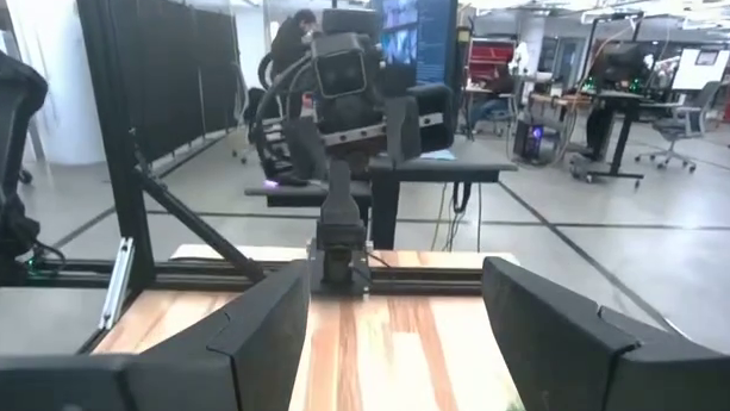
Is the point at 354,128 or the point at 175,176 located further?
the point at 175,176

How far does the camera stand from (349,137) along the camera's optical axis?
0.360 meters

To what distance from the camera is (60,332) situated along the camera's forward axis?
61.6 centimetres

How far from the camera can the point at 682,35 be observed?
188.15 inches

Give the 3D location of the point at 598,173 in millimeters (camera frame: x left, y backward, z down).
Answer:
(-2766, -4589, -382)

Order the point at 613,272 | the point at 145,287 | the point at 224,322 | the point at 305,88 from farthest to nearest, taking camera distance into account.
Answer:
the point at 613,272 → the point at 145,287 → the point at 305,88 → the point at 224,322

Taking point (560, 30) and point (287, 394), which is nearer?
point (287, 394)

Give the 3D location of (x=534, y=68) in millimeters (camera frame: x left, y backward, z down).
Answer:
(-2263, -5183, -1834)

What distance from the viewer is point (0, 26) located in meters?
3.587

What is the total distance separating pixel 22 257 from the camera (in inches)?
27.58

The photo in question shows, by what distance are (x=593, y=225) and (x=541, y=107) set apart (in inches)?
94.32

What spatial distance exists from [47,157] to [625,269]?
205.76 inches

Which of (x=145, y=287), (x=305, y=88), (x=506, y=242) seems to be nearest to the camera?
(x=305, y=88)

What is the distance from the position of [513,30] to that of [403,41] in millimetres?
4724

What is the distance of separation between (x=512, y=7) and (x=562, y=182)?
2367 mm

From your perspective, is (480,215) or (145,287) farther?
(480,215)

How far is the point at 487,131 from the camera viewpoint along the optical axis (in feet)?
18.600

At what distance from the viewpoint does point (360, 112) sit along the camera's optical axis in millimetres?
357

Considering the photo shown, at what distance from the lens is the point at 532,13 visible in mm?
4977

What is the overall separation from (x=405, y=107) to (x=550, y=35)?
18.644 feet

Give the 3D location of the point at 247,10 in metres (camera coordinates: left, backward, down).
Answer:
(1.403, -4.562, -2.323)

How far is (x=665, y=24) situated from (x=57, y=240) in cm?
666.4

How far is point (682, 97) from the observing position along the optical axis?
4.988 m
